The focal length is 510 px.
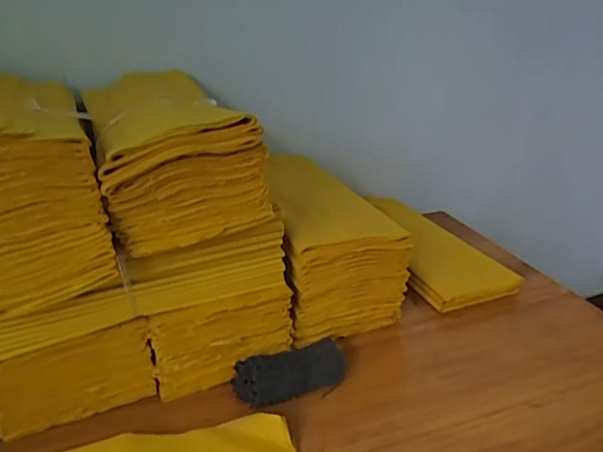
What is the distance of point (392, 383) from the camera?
20.38 inches

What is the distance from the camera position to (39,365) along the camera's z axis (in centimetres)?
46.4

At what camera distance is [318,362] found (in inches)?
20.66

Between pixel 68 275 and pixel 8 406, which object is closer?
pixel 68 275

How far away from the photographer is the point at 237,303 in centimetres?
50.8

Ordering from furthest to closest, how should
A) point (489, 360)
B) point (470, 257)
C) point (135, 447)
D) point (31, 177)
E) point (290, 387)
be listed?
point (470, 257), point (489, 360), point (290, 387), point (135, 447), point (31, 177)

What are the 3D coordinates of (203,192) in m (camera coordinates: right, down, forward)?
(-0.085, -0.029, 0.444)

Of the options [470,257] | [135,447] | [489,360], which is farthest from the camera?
[470,257]

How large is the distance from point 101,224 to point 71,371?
6.31 inches

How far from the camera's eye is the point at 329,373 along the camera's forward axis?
0.522 meters

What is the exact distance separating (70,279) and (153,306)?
0.314 feet

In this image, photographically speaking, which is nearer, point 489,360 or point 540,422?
point 540,422

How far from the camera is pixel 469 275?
0.804 meters

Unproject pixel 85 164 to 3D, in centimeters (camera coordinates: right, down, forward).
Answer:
(-16.7, -4.8, 39.8)

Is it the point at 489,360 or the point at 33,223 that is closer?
the point at 33,223

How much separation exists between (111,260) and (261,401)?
0.191 m

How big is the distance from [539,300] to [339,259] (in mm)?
282

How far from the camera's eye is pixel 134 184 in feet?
1.355

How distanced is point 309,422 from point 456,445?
13.1cm

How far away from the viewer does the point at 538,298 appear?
64.5 centimetres

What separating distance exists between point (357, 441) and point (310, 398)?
2.55 inches

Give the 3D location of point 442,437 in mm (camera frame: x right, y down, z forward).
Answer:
(125, 188, 455)

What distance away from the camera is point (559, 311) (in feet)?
2.028
